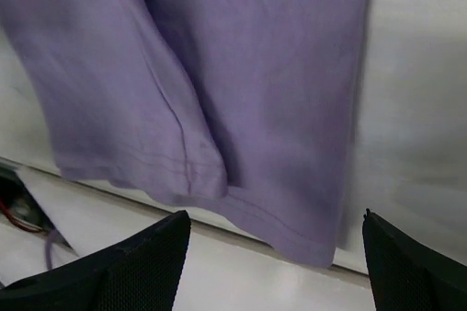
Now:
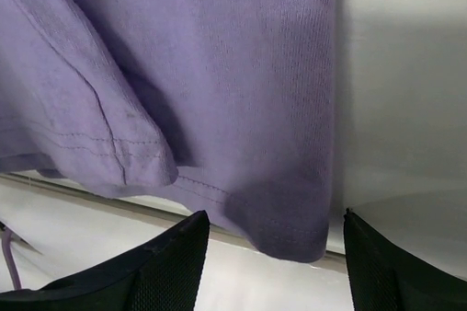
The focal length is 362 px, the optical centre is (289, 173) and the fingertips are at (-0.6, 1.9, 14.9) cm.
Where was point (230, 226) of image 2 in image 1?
[261, 236]
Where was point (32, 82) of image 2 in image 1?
[135, 116]
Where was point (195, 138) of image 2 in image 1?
[245, 166]
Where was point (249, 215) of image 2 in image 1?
[277, 228]
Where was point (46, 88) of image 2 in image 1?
[145, 122]
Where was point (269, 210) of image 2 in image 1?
[292, 223]
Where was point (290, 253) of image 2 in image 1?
[305, 260]
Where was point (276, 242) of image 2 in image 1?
[295, 251]
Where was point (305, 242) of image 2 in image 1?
[319, 251]
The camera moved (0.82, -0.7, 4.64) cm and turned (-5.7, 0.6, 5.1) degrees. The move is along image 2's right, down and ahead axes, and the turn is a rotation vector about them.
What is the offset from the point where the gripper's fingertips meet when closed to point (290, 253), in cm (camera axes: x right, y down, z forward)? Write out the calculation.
Match in image 1: (305, 260)
Lens distortion: small
Corrected for the turn = (305, 260) rotated by (5.7, -0.6, -5.1) degrees = (307, 221)
Shift in y = 221 - 253 = -32 px
Pixels from centre = 221 - 173 = 48 px
Depth = (focal length * move down - pixels from centre * move ahead) / shift = (362 * (-0.7) - 48 * 4.64) / (-32) = (-253.4 - 222.72) / (-32) = -476.12 / (-32) = 14.9 cm
Right of the camera = (x - centre x) * depth / focal length = (290 - 289) * 14.9 / 362 = 0.0 cm
Down from the camera = (y - centre y) * depth / focal length = (253 - 173) * 14.9 / 362 = 3.3 cm
Offset = (right, down, depth) - fingertips = (0.0, 3.3, 14.9) - (-0.6, 1.9, 14.9) = (0.6, 1.4, 0.0) cm
Between the fingers? yes
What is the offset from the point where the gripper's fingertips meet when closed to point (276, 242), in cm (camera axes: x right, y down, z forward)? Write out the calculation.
Match in image 1: (295, 251)
Lens distortion: small
Corrected for the turn = (295, 251) rotated by (5.7, -0.6, -5.1) degrees = (296, 213)
Shift in y = 213 - 242 = -29 px
Pixels from centre = 213 - 173 = 40 px
Depth = (focal length * move down - pixels from centre * move ahead) / shift = (362 * (-0.7) - 40 * 4.64) / (-29) = (-253.4 - 185.6) / (-29) = -439 / (-29) = 15.1 cm
Right of the camera = (x - centre x) * depth / focal length = (276 - 289) * 15.1 / 362 = -0.5 cm
Down from the camera = (y - centre y) * depth / focal length = (242 - 173) * 15.1 / 362 = 2.9 cm
Offset = (right, down, depth) - fingertips = (-0.5, 2.9, 15.1) - (-0.6, 1.9, 14.9) = (0.1, 1.0, 0.2) cm
Between the fingers? yes
